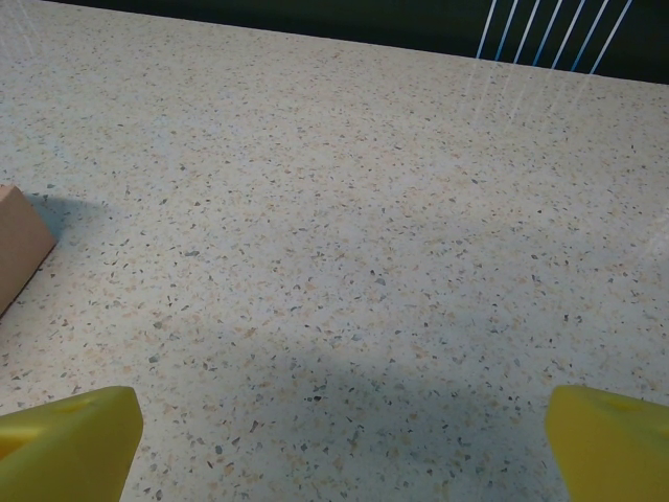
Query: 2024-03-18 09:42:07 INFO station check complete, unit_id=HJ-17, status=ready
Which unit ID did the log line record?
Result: The log line recorded the unit ID HJ-17.
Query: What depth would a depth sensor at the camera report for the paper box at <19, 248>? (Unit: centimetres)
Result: Roughly 19.3 cm
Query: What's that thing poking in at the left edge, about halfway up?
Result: A plain brown box-like object
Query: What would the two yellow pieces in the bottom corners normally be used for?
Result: They are normally used for gripping and picking things up.
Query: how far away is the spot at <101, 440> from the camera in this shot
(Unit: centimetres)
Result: Roughly 8.1 cm
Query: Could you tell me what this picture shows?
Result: It shows a pale speckled surface with a brown box-like object at the left edge, yellow gripper fingers in the bottom corners, and thin pale lines against a dark area at the top.
